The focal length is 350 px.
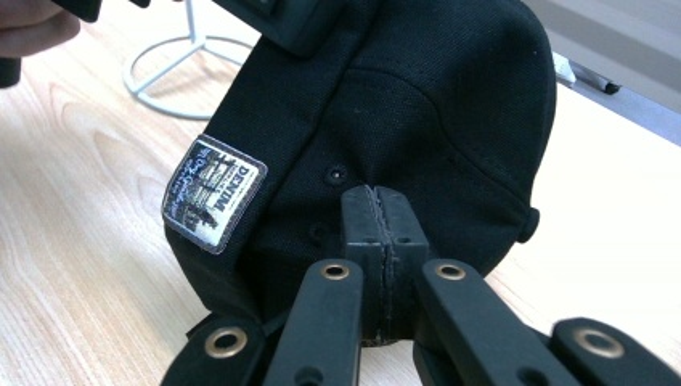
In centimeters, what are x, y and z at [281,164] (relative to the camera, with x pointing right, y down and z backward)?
(-1.9, -0.9, -11.2)

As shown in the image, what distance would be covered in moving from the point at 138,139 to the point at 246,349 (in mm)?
249

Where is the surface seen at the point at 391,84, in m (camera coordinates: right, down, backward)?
(0.016, -0.033, -0.107)

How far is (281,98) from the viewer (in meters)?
0.115

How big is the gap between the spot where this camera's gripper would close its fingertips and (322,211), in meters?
0.016

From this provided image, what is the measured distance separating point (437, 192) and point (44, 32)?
20.1 centimetres

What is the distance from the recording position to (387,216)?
0.090 metres

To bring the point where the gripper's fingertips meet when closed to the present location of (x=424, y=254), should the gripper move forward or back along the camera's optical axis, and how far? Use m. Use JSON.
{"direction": "back", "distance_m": 0.034}

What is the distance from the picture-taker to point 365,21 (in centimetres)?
10.6

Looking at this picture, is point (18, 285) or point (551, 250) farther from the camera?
point (551, 250)

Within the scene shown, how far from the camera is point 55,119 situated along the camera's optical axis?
0.252m

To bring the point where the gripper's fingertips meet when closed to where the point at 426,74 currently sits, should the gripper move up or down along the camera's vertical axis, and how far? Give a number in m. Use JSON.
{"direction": "up", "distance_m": 0.043}

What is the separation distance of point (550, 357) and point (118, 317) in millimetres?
195

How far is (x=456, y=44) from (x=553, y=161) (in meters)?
0.283

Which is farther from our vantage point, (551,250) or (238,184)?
(551,250)

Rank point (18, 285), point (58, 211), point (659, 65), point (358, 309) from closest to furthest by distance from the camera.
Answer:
point (358, 309) → point (18, 285) → point (58, 211) → point (659, 65)

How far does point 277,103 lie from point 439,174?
6.4 centimetres

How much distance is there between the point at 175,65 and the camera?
0.966 ft

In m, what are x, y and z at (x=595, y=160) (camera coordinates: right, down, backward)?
(0.257, -0.033, -0.349)

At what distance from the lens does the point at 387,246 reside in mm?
80

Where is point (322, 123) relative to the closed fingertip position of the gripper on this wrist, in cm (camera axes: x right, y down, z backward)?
(-1.5, -3.0, -0.4)

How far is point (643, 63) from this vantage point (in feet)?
3.737

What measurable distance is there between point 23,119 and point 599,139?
0.526 metres

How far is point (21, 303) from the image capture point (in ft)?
0.567

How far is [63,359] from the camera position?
0.161 meters

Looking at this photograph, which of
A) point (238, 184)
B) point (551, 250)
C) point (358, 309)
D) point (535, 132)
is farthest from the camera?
point (551, 250)

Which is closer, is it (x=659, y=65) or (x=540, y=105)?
(x=540, y=105)
